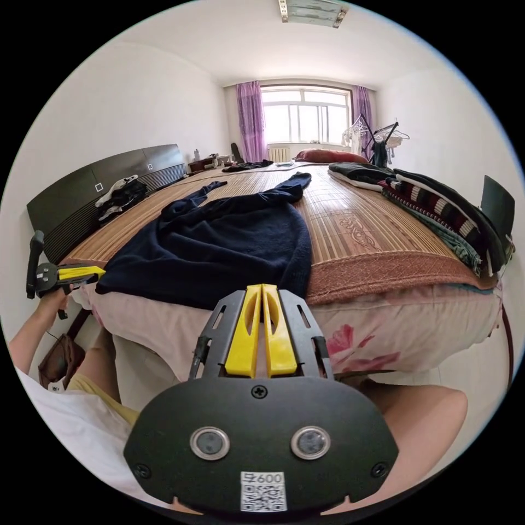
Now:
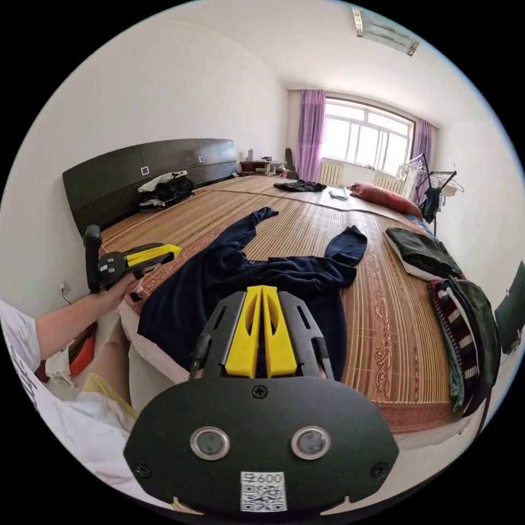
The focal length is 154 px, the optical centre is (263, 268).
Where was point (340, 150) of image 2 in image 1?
[284, 133]
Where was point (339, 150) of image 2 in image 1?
[283, 133]
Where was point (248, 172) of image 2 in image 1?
[198, 171]
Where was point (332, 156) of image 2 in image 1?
[276, 141]
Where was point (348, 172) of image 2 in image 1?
[295, 152]
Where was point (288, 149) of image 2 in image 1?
[233, 144]
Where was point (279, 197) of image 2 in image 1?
[227, 175]
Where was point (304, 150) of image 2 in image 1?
[249, 140]
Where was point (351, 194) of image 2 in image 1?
[296, 161]
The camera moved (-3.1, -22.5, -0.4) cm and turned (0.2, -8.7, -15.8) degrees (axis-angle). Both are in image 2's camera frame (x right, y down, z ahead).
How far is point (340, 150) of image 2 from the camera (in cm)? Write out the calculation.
Same point in image 1: (284, 133)
Lens distortion: too large to triangulate
Depth ≈ 314.8 cm
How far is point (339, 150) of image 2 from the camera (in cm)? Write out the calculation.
Same point in image 1: (283, 133)
Lens distortion: too large to triangulate
Depth ≈ 316.7 cm
